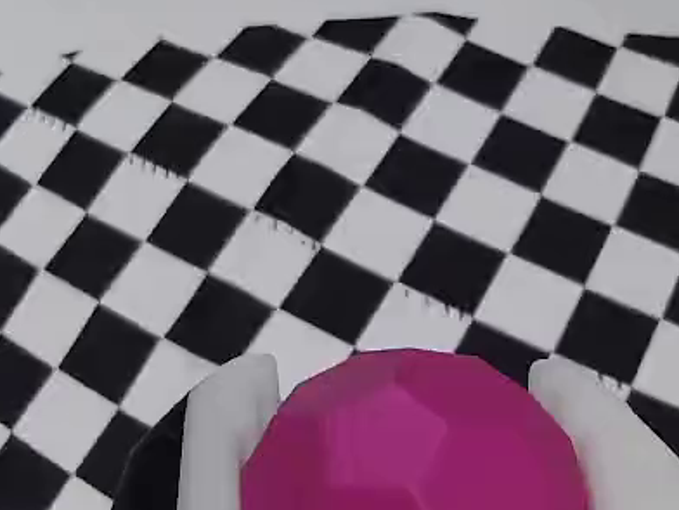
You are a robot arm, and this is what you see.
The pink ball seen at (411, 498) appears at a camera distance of 7.6 cm.
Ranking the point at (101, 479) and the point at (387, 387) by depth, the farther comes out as the point at (101, 479).
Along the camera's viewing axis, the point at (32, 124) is 25.7 cm out.
